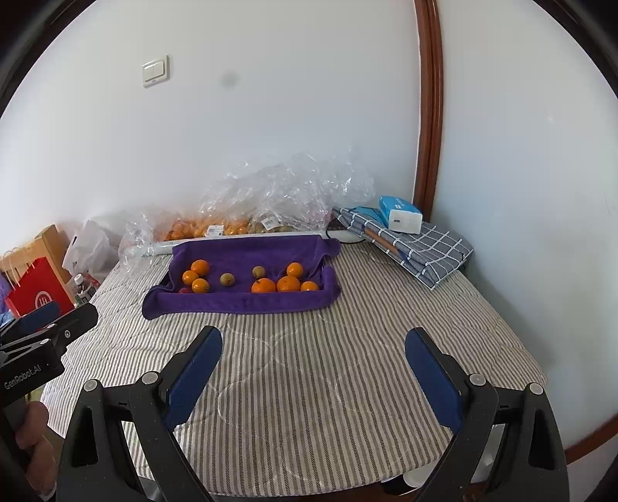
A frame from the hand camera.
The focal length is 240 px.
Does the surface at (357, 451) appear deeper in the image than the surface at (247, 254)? no
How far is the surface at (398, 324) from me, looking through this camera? I'd say 0.365 m.
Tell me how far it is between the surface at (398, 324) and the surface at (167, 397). Roughly 0.364 m in a straight line.
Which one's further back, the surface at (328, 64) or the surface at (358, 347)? Farther: the surface at (328, 64)
